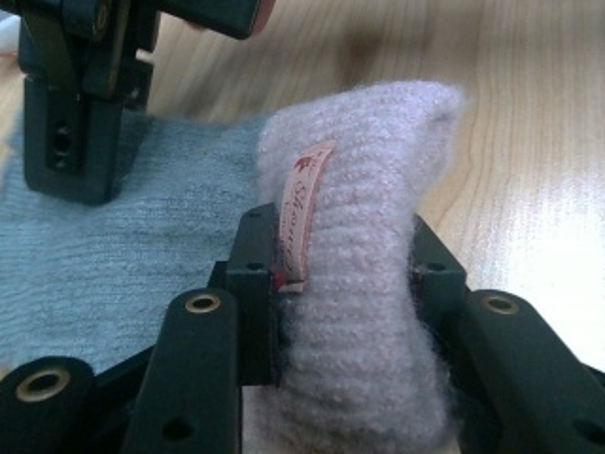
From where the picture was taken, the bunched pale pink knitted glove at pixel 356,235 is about 80 mm away.
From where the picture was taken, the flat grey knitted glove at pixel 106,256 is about 113 mm away.
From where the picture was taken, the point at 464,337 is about 69 mm away.
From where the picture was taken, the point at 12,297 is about 115 mm away.
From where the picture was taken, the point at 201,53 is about 183 mm away.
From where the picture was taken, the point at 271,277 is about 78 mm away.
